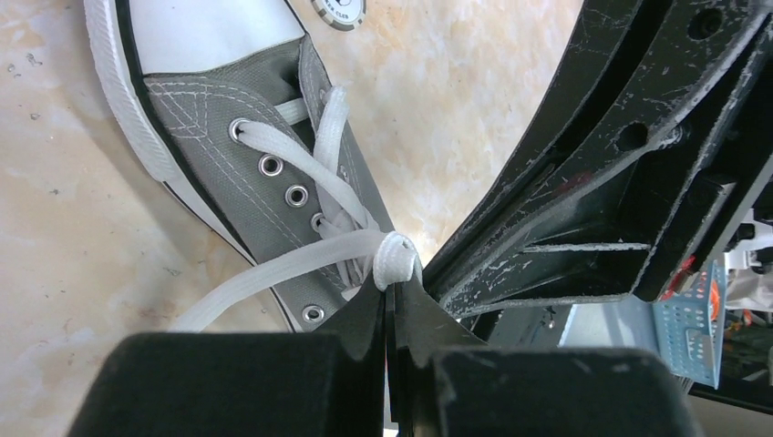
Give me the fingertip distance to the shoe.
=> roughly 8.2 cm
